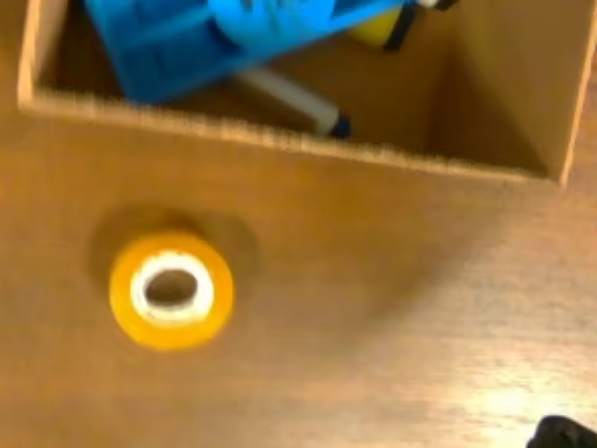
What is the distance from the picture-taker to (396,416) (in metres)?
0.361

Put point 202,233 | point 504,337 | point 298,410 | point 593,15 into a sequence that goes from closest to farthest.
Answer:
point 593,15 < point 202,233 < point 298,410 < point 504,337

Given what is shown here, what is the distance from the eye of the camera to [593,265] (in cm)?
38.0

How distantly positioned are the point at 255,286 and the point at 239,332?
25 millimetres

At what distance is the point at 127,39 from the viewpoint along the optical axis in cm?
26.3

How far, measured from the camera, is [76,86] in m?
0.291

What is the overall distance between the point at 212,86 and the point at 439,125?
0.113 meters

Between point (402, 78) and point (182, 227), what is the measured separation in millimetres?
130

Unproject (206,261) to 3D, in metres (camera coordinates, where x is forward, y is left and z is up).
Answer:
(0.306, 0.043, -0.017)

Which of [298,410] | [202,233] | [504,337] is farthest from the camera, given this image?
[504,337]

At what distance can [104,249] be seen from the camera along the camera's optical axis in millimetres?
307

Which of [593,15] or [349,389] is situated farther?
[349,389]

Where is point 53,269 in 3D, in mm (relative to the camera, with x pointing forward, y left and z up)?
(301, 116, -22)

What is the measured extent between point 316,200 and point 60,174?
0.409ft

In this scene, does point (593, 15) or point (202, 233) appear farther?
point (202, 233)

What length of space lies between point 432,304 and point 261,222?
10.2cm

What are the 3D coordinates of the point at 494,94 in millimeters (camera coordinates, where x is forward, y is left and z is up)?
(293, -81, 55)

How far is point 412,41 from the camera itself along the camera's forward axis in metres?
0.333

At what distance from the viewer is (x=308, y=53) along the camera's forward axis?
320 millimetres

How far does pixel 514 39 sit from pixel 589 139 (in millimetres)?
111

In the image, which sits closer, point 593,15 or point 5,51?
point 593,15

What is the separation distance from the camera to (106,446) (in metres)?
0.320

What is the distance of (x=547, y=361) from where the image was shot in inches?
15.00
